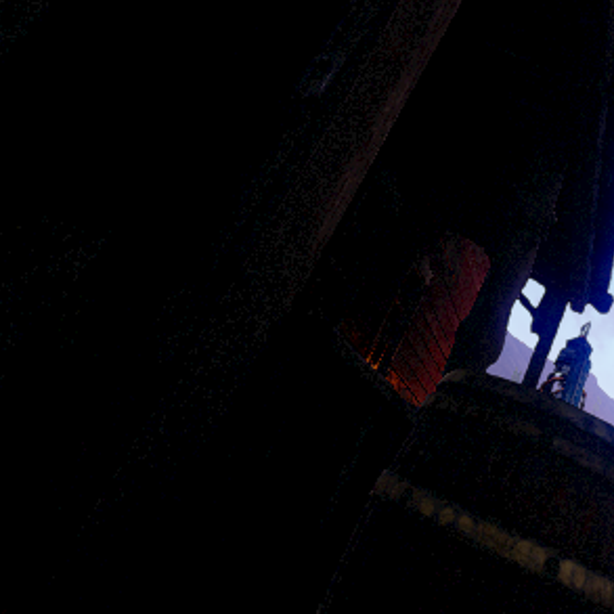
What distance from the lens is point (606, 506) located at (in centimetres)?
151

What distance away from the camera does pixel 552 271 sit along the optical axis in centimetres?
770

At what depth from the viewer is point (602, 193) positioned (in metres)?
5.61

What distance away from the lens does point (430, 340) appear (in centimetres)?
997

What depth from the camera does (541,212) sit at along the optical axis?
16.1 feet
